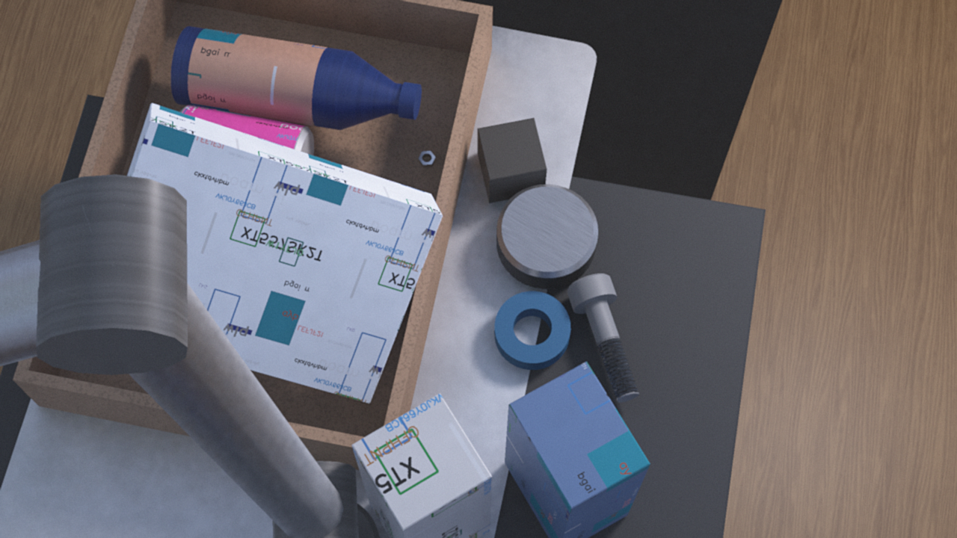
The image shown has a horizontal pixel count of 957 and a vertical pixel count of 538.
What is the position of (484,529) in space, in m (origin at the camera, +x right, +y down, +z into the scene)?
(0.004, 0.204, 1.199)

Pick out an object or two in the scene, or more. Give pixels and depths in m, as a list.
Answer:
- bolt (604, 329): 1.252 m
- can (546, 236): 1.273 m

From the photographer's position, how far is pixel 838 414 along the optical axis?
86.87 inches

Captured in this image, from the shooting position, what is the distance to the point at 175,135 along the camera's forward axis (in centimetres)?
109.3

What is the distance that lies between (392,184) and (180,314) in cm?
57.9

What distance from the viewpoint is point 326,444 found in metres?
1.175

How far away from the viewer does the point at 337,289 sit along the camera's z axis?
1.153m

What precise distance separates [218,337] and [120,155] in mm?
646

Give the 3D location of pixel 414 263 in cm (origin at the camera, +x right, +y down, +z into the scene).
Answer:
(-4.8, -0.4, 115.8)

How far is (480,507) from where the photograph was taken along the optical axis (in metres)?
1.115

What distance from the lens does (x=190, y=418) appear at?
0.747 m

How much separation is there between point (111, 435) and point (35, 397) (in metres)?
0.068

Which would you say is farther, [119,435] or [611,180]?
[611,180]

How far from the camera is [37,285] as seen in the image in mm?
610

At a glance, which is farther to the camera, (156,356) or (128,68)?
(128,68)

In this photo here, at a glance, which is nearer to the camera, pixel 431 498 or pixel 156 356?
pixel 156 356

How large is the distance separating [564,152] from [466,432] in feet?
0.875

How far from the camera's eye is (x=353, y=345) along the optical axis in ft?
3.840
